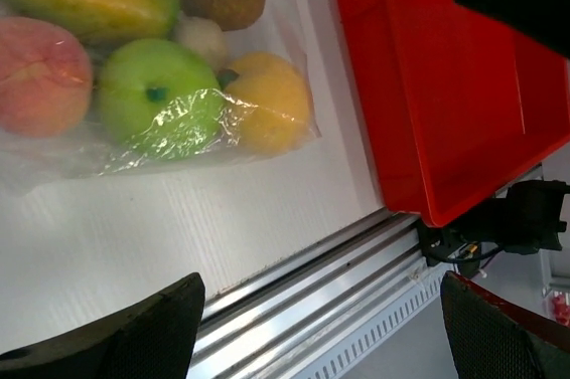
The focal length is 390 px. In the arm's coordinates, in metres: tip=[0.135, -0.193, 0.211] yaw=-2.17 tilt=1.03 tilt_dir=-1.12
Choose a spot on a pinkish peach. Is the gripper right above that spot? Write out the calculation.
Pinkish peach: pixel (45, 66)
Where the gripper would land: (154, 248)
Offset right in the picture: about -0.073 m
Offset up in the picture: about 0.107 m
Picture right, in the arm's axes = (cos(yaw), sin(yaw)) = (cos(-2.17), sin(-2.17)) = (-0.564, -0.826)
Picture up, in the arm's axes = (-sin(yaw), cos(yaw)) = (0.826, -0.564)
Move = offset right * picture right + offset up * picture up = -0.073 * (-0.564, -0.826) + 0.107 * (0.826, -0.564) = (0.130, 0.000) m
New position = tip + move = (0.135, -0.193) + (0.130, 0.000) = (0.265, -0.193) m
Distance to move = sqrt(0.130^2 + 0.000^2) = 0.130 m
Lined up (within 0.02 m)? 0.130 >= 0.02, so no
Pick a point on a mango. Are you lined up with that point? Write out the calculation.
Mango: pixel (102, 16)
Where the gripper would land: (154, 248)
Offset right in the picture: about -0.043 m
Offset up in the picture: about 0.148 m
Picture right, in the arm's axes = (cos(yaw), sin(yaw)) = (cos(-2.17), sin(-2.17)) = (-0.564, -0.826)
Picture up, in the arm's axes = (-sin(yaw), cos(yaw)) = (0.826, -0.564)
Move = offset right * picture right + offset up * picture up = -0.043 * (-0.564, -0.826) + 0.148 * (0.826, -0.564) = (0.146, -0.048) m
New position = tip + move = (0.135, -0.193) + (0.146, -0.048) = (0.281, -0.241) m
Distance to move = sqrt(0.146^2 + (-0.048)^2) = 0.154 m
Lined up (within 0.02 m)? 0.154 >= 0.02, so no
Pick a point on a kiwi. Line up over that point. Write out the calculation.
Kiwi: pixel (236, 9)
Where the gripper would land: (154, 248)
Offset right in the picture: about 0.047 m
Offset up in the picture: about 0.181 m
Picture right, in the arm's axes = (cos(yaw), sin(yaw)) = (cos(-2.17), sin(-2.17)) = (-0.564, -0.826)
Picture up, in the arm's axes = (-sin(yaw), cos(yaw)) = (0.826, -0.564)
Move = offset right * picture right + offset up * picture up = 0.047 * (-0.564, -0.826) + 0.181 * (0.826, -0.564) = (0.123, -0.141) m
New position = tip + move = (0.135, -0.193) + (0.123, -0.141) = (0.258, -0.334) m
Distance to move = sqrt(0.123^2 + (-0.141)^2) = 0.187 m
Lined up to begin with (within 0.02 m)? 0.187 >= 0.02, so no
